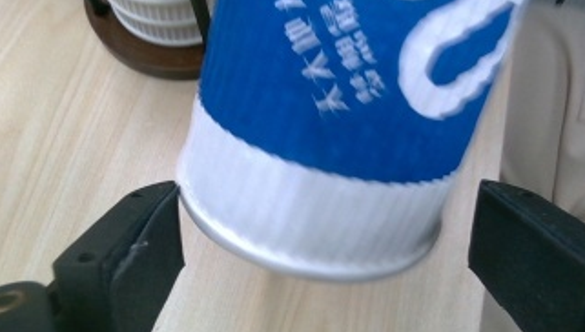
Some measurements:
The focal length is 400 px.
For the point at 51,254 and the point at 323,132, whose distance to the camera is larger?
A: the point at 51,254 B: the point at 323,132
A

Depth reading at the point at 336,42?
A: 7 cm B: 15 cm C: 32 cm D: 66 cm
A

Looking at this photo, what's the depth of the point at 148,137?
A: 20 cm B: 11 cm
A

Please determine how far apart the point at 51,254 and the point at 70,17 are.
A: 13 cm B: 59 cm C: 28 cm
A

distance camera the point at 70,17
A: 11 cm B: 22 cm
B

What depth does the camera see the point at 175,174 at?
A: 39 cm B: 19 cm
B

